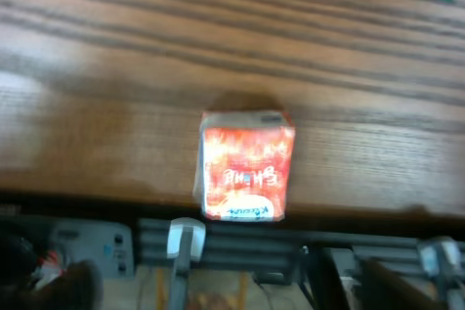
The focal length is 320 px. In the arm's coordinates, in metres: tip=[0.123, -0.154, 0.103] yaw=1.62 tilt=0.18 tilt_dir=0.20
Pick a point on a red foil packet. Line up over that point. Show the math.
Red foil packet: pixel (246, 138)
Where the gripper would land: (223, 100)
Gap right in the picture ≈ 0.012 m
Gap up in the picture ≈ -0.011 m
Picture right, in the arm's axes = (cos(yaw), sin(yaw)) = (cos(1.62), sin(1.62)) = (-0.049, 0.999)
Picture up, in the arm's axes = (-sin(yaw), cos(yaw)) = (-0.999, -0.049)
Move = gap right × picture right + gap up × picture up = 0.012 × (-0.049, 0.999) + (-0.011) × (-0.999, -0.049) = (0.010, 0.013) m
New position = tip + move = (0.123, -0.154) + (0.010, 0.013) = (0.133, -0.141) m
Length of the move = √(0.010² + 0.013²) = 0.016 m
Lined up before the move (within 0.02 m)? 0.016 < 0.02, so yes
